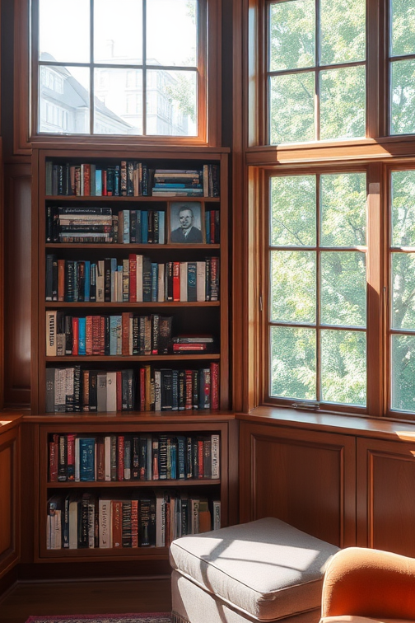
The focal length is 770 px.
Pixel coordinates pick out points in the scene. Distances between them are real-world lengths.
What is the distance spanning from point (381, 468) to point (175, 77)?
2.25 metres

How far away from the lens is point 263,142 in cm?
402

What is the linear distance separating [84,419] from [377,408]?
1.45 m

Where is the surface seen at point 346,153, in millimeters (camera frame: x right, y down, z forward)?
(678, -772, 3698)

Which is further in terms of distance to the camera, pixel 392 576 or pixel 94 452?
pixel 94 452

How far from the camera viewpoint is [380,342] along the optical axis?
3.73 meters

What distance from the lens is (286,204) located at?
400cm

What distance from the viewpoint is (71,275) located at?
3970 millimetres

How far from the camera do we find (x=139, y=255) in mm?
4019

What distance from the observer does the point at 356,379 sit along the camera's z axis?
3.85 meters

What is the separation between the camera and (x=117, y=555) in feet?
13.2

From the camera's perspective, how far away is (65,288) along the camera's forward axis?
3.98 meters

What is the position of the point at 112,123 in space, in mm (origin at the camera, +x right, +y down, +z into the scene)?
(-503, -1001, 4064)

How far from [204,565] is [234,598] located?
0.76ft

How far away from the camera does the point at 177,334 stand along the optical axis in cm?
413

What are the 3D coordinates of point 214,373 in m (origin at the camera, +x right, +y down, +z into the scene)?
(0.04, 0.32, 4.05)

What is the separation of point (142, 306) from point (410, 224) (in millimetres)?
1406

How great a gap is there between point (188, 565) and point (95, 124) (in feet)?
7.34

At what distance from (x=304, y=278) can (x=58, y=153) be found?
140 cm

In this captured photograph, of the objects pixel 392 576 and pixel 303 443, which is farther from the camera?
pixel 303 443
